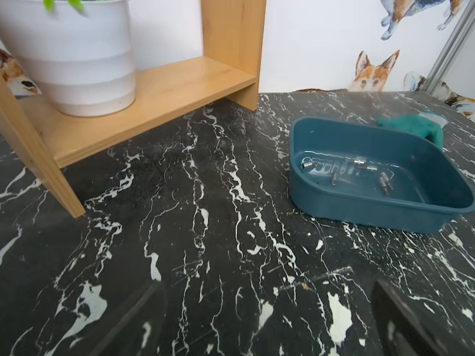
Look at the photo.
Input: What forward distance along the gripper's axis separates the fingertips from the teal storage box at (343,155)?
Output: 0.301 metres.
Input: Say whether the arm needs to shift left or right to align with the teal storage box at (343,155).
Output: Right.
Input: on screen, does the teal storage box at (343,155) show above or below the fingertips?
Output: Above.
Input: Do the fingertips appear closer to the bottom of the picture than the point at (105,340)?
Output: No.
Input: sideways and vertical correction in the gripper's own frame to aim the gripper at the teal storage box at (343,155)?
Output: Right: 0.133 metres; down: 0.073 metres.
